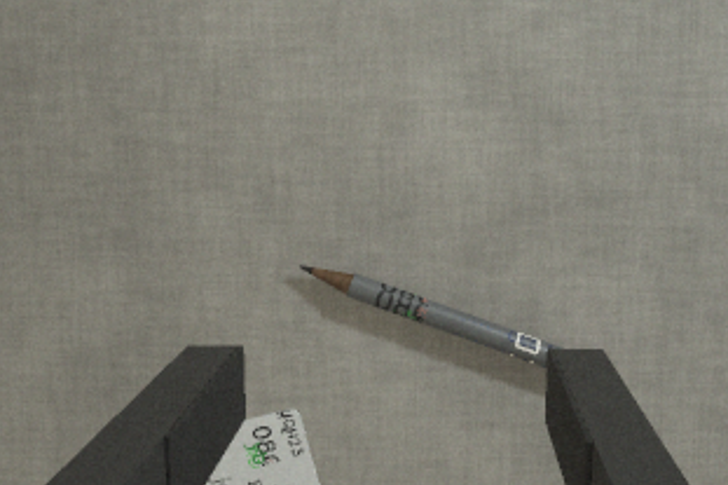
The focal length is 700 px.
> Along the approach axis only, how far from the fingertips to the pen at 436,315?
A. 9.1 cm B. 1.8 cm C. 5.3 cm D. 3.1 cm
A. 9.1 cm
